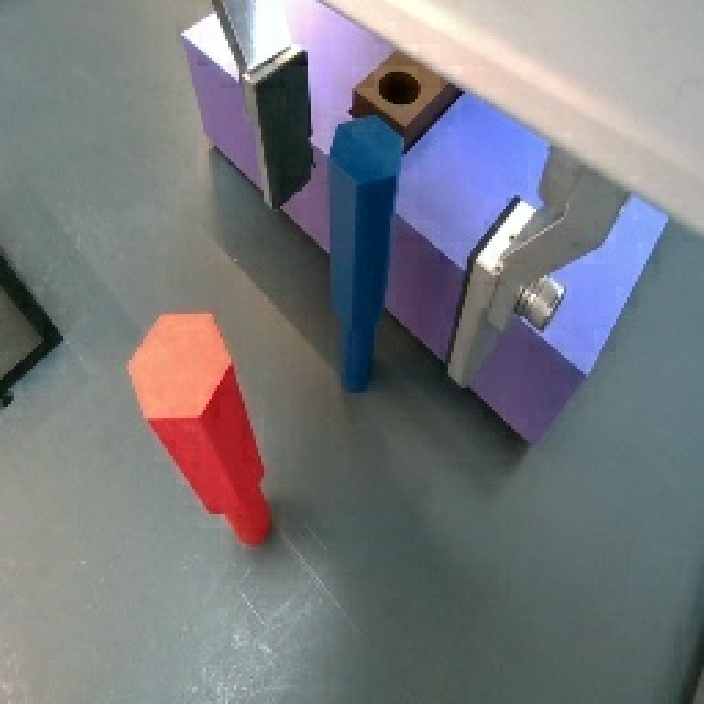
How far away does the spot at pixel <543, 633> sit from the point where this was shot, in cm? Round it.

16 cm

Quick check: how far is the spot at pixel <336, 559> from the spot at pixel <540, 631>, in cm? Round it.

8 cm

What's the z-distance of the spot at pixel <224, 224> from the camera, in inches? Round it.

10 in

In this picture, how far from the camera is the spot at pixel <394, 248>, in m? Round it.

0.19 m

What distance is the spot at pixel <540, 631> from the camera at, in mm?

164 mm

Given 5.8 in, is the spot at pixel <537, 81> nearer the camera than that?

yes

